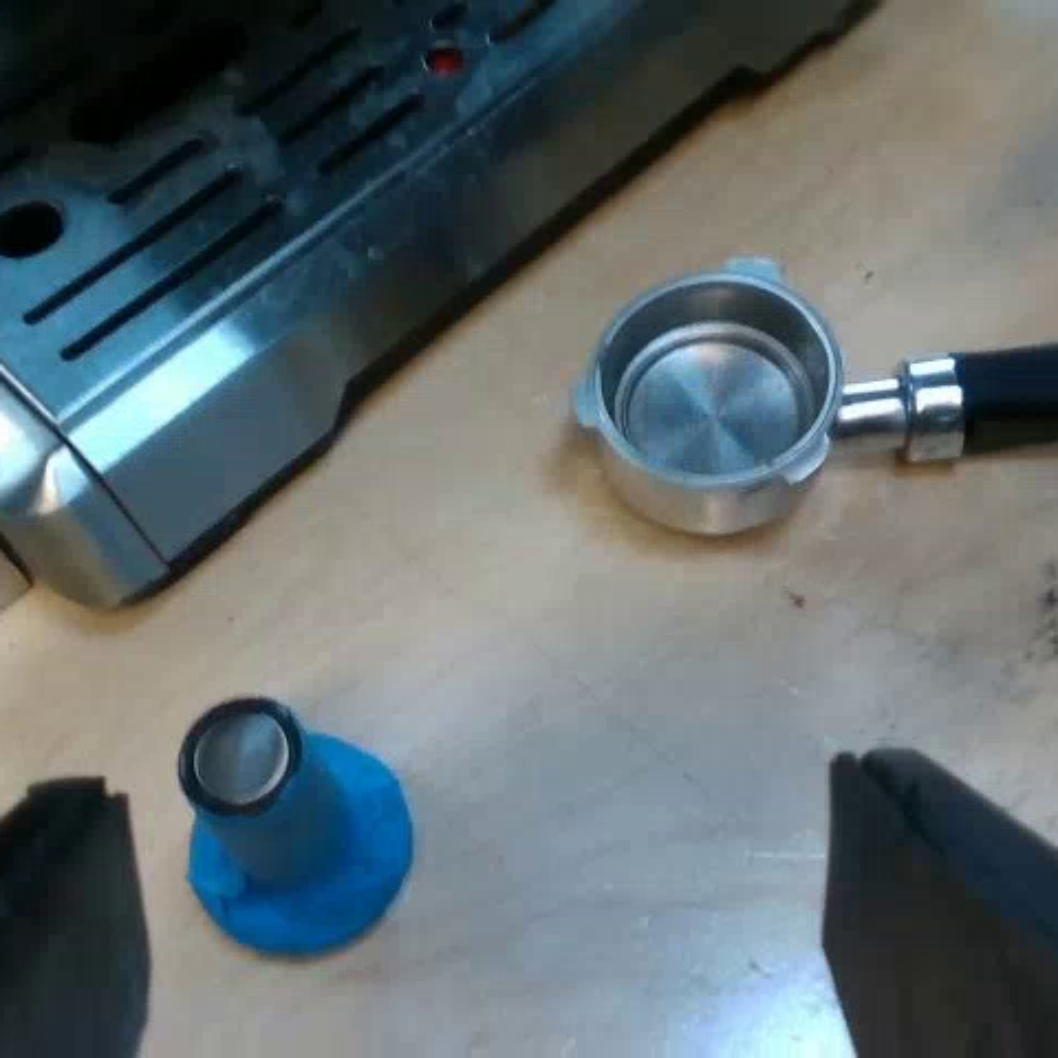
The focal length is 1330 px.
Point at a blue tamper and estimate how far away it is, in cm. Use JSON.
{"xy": [300, 832], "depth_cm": 26.5}
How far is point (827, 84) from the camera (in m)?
0.41
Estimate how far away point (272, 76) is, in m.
0.35
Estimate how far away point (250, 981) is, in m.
0.30
